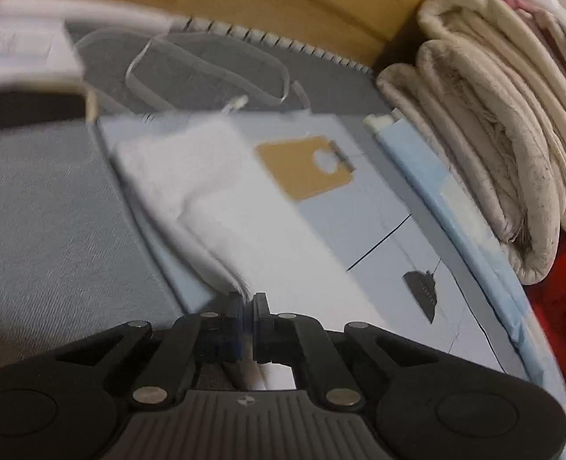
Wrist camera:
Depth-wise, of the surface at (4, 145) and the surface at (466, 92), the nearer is the surface at (4, 145).
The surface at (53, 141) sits 0.169 metres from the camera.
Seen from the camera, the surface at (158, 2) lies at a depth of 0.293 metres.
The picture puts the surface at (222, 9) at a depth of 0.355 metres.
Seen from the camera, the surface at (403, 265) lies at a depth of 0.326 metres.
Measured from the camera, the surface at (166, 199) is 0.196 metres away.
